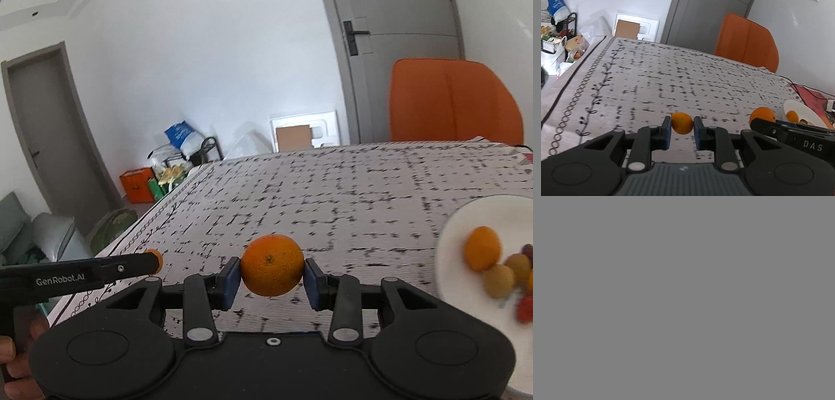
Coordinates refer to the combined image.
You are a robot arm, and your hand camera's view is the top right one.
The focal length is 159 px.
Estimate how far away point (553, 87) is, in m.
0.203
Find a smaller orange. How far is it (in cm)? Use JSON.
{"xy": [682, 123], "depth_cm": 14.0}
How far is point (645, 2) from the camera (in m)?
1.424
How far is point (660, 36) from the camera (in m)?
1.654
